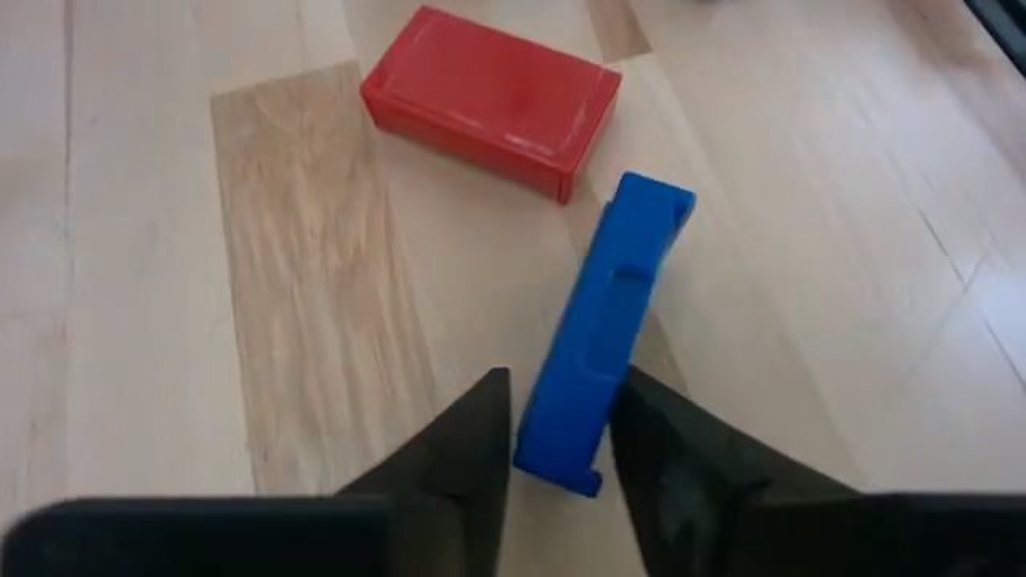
The physical width of the red block located at (468, 88) comes out to 3.6 cm.
Out of the blue block located at (646, 213) and the red block located at (468, 88), closest to the camera is the blue block.
Judging from the image, the red block located at (468, 88) is about 6.2 cm long.
The real-world distance between the red block located at (468, 88) and the blue block located at (646, 213) is approximately 6.4 cm.
